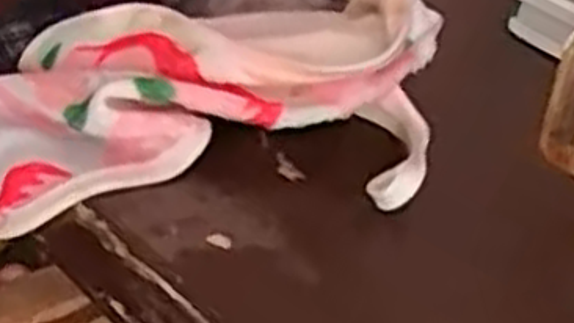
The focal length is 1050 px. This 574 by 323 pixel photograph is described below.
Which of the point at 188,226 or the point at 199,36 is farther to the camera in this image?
the point at 199,36

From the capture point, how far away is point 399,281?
28.7 cm

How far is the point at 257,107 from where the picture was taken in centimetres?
30.5

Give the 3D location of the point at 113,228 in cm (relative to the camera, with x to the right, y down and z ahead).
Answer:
(-4.7, 1.8, 28.2)

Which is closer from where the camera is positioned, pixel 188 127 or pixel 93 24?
pixel 188 127

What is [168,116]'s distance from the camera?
0.975 feet

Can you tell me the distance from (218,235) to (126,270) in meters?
0.027

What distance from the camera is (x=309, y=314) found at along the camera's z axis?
269 mm

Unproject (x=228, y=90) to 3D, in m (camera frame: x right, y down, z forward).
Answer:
(-0.017, -0.021, 0.304)

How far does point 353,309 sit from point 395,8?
0.093m

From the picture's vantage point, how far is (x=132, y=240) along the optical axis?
0.913 ft

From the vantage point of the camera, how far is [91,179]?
291 mm

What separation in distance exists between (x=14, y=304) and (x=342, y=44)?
0.132 metres

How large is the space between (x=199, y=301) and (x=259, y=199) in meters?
0.050

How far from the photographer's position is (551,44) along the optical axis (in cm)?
41.1

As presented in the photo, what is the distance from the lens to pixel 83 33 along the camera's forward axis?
33.2 cm

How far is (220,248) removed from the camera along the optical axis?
11.07 inches

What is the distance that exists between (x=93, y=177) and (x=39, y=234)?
0.91 inches

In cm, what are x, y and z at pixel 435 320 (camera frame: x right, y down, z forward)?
(3.7, 4.0, 27.6)

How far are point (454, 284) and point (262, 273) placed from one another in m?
0.052

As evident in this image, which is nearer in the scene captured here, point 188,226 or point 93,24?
point 188,226
